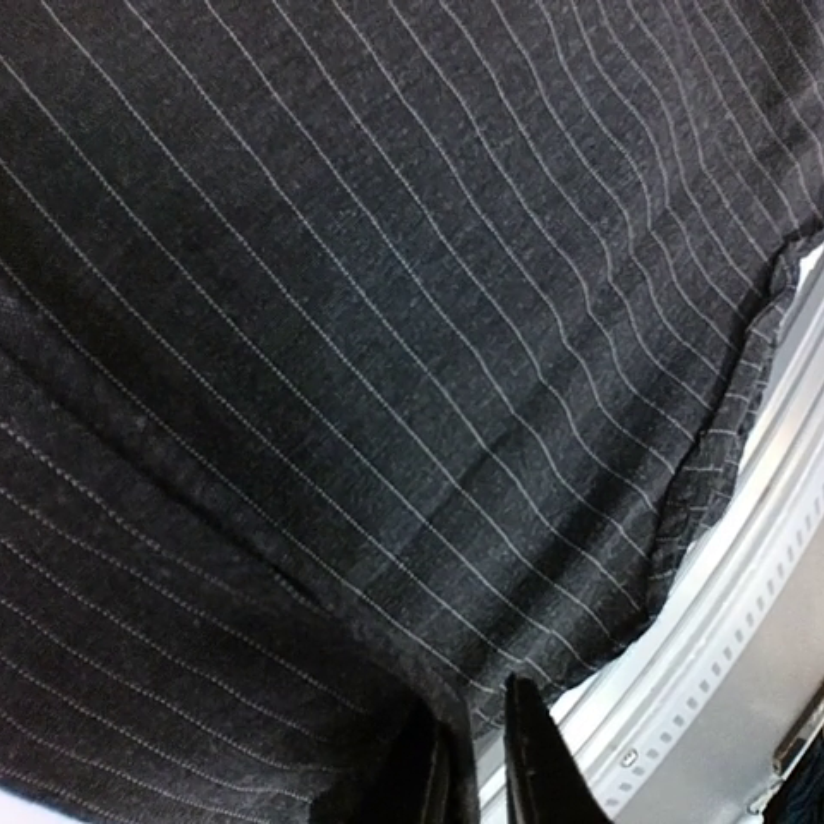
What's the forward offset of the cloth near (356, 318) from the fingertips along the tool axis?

5.0 cm or so.

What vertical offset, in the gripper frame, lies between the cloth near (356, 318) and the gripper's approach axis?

That's 5.3 cm up, gripper frame.

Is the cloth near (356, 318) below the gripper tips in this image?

No.

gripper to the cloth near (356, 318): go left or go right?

Left!

